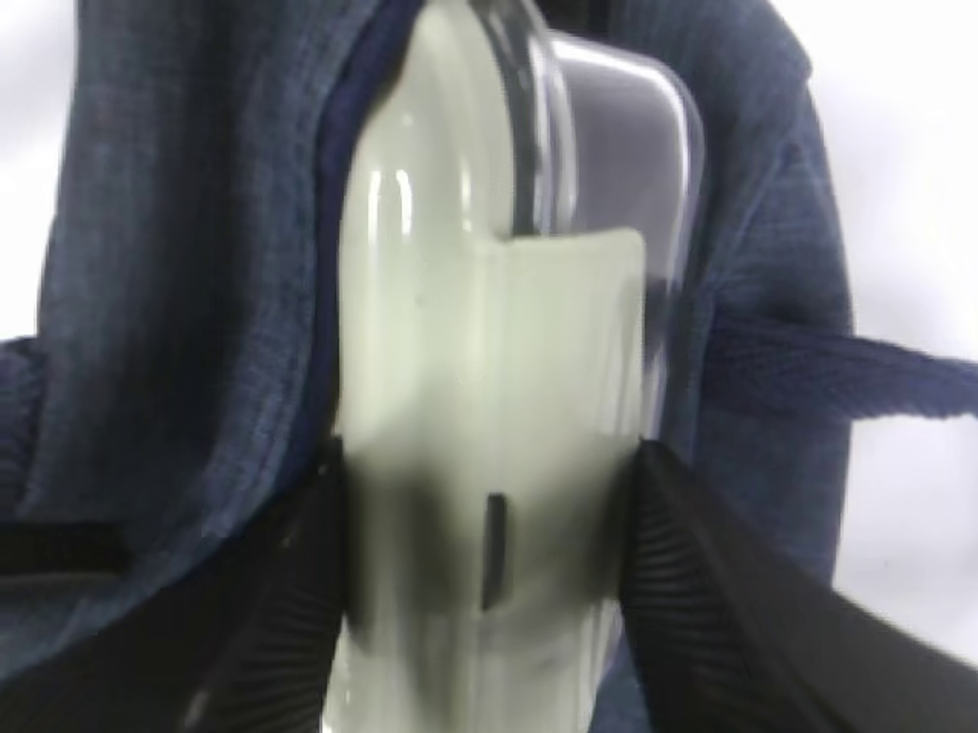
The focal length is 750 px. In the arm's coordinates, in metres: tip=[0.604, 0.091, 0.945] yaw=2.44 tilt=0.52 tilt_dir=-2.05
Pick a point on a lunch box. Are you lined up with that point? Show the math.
Lunch box: at (491, 397)
Going straight down, the gripper lands at: (485, 495)
Gap right in the picture ≈ 0.003 m
Gap up in the picture ≈ 0.016 m
Picture right, in the arm's axes = (cos(yaw), sin(yaw)) = (cos(2.44), sin(2.44)) = (-0.764, 0.645)
Picture up, in the arm's axes = (-sin(yaw), cos(yaw)) = (-0.645, -0.764)
Move = gap right * picture right + gap up * picture up = 0.003 * (-0.764, 0.645) + 0.016 * (-0.645, -0.764) = (-0.013, -0.010) m
Goal = tip + move = (0.604, 0.091) + (-0.013, -0.010) = (0.591, 0.081) m
Length of the move = sqrt((-0.013)^2 + (-0.010)^2) = 0.016 m
Lined up (within 0.02 m)? 0.016 < 0.02, so yes
